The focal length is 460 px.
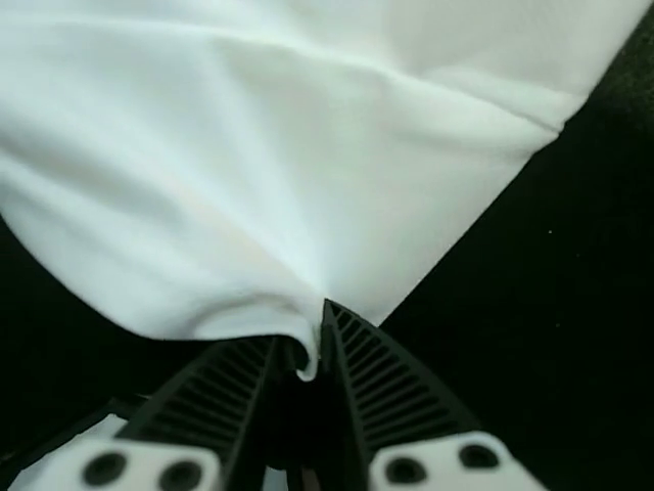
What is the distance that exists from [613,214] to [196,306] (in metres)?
0.126

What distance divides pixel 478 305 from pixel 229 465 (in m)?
0.100

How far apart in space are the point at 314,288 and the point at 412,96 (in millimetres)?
60

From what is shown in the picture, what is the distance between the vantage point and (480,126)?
12.6 cm

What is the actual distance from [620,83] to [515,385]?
10.1 cm

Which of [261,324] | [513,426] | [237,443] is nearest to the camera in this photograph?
[237,443]

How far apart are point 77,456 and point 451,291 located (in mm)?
111

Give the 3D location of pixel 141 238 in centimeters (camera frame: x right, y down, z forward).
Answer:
(-5.1, 0.0, 13.0)

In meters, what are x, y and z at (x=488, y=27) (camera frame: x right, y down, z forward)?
(0.042, -0.054, 0.118)

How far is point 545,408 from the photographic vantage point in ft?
0.545

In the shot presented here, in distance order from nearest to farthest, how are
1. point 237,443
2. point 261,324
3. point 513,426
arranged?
point 237,443 < point 261,324 < point 513,426

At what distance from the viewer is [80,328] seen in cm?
15.2

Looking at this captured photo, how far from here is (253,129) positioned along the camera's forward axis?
0.418 ft

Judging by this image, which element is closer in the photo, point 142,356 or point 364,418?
point 364,418

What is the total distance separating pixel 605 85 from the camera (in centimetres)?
12.6

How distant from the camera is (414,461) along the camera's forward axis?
75mm

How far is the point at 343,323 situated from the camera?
11.8cm

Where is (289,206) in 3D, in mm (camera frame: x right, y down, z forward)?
(-9, -10, 134)

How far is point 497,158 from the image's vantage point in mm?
129

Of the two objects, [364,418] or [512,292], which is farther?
[512,292]

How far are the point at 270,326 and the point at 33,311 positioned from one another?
8.4 cm

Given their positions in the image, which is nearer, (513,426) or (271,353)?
(271,353)

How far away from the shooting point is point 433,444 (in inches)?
3.10
